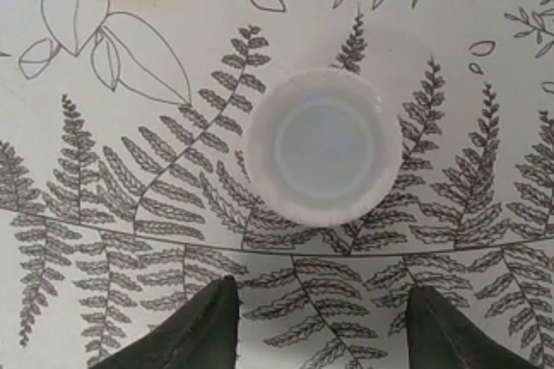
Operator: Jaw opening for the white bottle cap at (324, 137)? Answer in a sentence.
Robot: The estimated width of the white bottle cap at (324, 137) is 1.3 inches.
